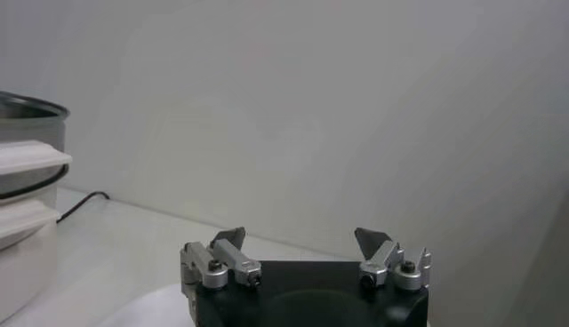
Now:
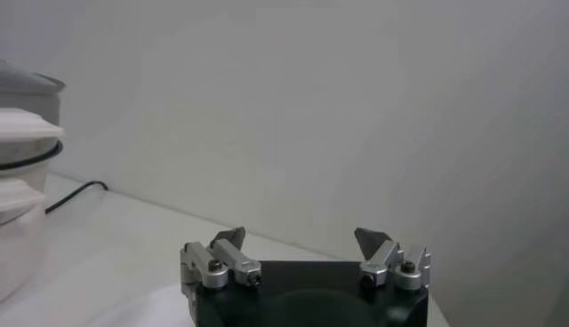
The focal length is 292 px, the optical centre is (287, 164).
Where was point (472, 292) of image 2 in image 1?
[451, 282]
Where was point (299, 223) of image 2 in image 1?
[289, 224]
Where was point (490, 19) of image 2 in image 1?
[456, 31]
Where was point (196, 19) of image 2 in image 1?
[186, 37]
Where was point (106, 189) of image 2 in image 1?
[107, 199]
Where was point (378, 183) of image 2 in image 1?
[360, 184]
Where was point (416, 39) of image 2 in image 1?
[390, 50]
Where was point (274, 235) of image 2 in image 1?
[266, 235]
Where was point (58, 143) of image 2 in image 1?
[65, 164]
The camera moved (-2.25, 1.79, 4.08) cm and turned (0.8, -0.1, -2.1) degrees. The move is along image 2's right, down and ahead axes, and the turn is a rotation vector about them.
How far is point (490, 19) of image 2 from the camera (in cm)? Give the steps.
Match in image 1: (456, 31)
Lens distortion: small
Corrected for the turn = (456, 31) rotated by (-0.8, 0.1, 2.1) degrees = (460, 42)
Disparity in x = 460 - 490 = -30 px
Pixels from centre = 460 - 287 = 173 px
Depth = (focal length * move right - pixels from centre * move ahead) / disparity = (292 * (-2.25) - 173 * 4.08) / (-30) = (-657 - 705.84) / (-30) = -1362.84 / (-30) = 45.4 cm
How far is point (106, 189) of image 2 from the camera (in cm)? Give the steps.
Match in image 1: (107, 199)
Lens distortion: small
Corrected for the turn = (107, 199) rotated by (-0.8, 0.1, 2.1) degrees = (106, 196)
Disparity in y = 196 - 189 = 7 px, too small to triangulate
Depth by eye ≈ 60.3 cm
